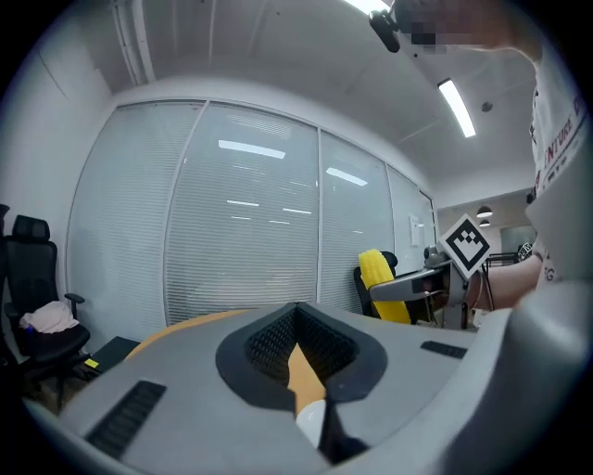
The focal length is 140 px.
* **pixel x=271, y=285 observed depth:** 904 millimeters
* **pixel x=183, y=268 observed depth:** 709 millimeters
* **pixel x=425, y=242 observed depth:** 1903 millimeters
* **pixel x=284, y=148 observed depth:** 1042 millimeters
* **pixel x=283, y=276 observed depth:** 940 millimeters
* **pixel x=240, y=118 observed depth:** 920 millimeters
